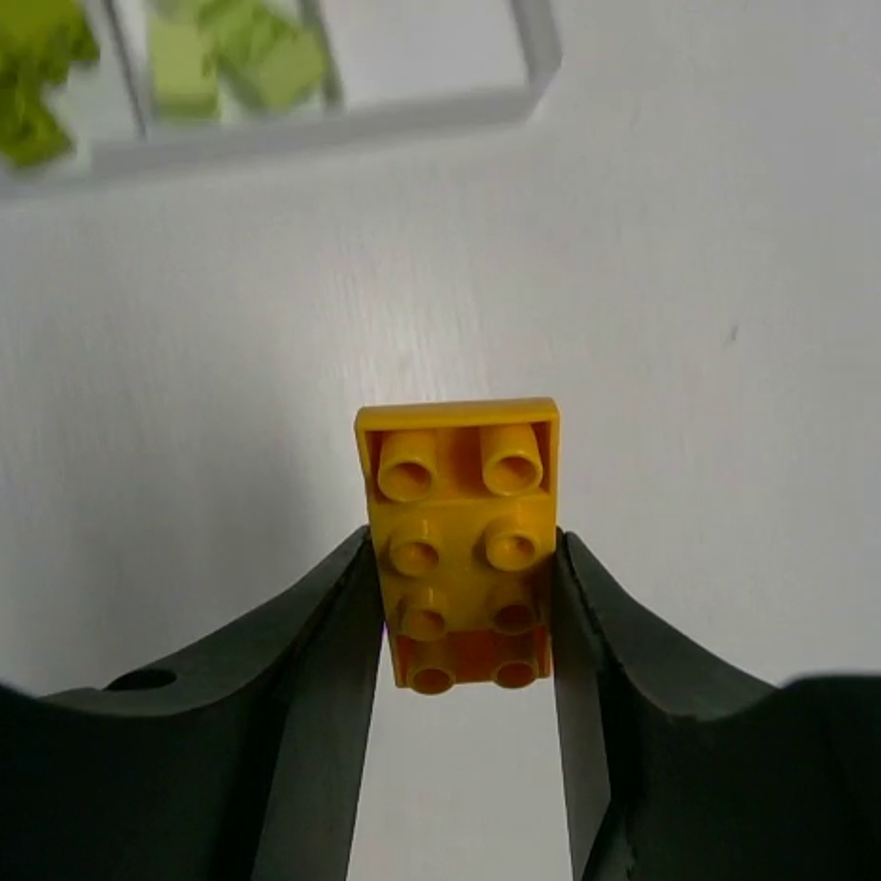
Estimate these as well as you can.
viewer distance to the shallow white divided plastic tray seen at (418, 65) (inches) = 13.9
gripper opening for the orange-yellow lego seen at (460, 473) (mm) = 31
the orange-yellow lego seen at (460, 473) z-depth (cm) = 12.3
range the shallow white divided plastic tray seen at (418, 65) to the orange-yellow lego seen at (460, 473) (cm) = 30.2
